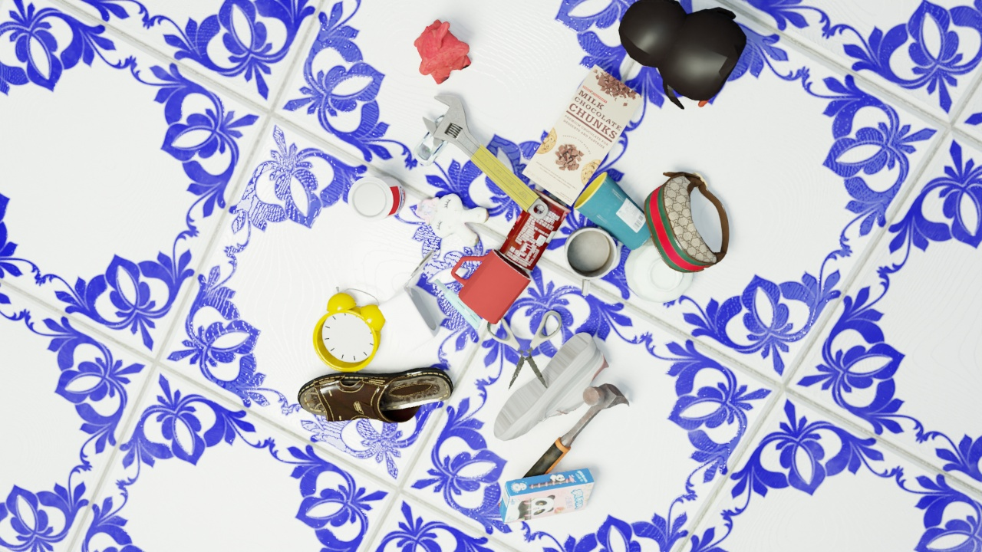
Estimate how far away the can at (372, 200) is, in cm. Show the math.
Endpoints: (347, 197), (404, 197)
Physical size: about 9.3 cm
Apparent size = 404 - 347 = 57 px
Focal length: about 700 px
Depth = focal length * physical size / apparent size = 700 * 9.3 / 57 = 114.2 cm
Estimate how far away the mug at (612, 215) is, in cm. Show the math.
Endpoints: (587, 186), (644, 243)
Physical size: about 13.2 cm
Apparent size = sqrt((644 - 587)^2 + (243 - 186)^2) = 81 px
Depth = focal length * physical size / apparent size = 700 * 13.2 / 81 = 114.1 cm
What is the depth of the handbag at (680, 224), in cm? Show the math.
Endpoints: (685, 172), (685, 272)
Physical size: about 16.3 cm
Apparent size = 272 - 172 = 100 px
Depth = focal length * physical size / apparent size = 700 * 16.3 / 100 = 114.1 cm
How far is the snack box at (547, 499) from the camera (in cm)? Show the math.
Endpoints: (500, 503), (593, 487)
Physical size: about 16.3 cm
Apparent size = sqrt((593 - 500)^2 + (503 - 487)^2) = 94 px
Depth = focal length * physical size / apparent size = 700 * 16.3 / 94 = 121.4 cm
